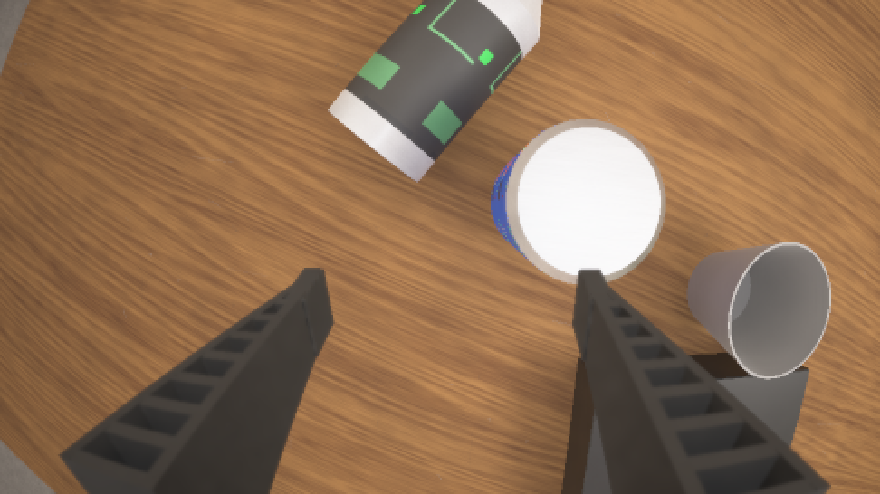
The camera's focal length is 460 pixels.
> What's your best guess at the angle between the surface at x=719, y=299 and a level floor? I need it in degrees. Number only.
80
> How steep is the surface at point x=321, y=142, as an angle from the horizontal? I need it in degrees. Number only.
0
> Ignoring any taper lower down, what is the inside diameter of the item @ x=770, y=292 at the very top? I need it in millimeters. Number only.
79
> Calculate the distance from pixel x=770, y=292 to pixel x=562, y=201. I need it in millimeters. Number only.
212
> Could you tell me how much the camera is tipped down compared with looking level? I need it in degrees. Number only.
84
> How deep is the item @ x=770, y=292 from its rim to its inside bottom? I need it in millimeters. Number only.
75
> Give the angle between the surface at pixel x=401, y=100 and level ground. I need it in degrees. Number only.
7
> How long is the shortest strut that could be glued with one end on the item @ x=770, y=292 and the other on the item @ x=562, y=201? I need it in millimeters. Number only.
74
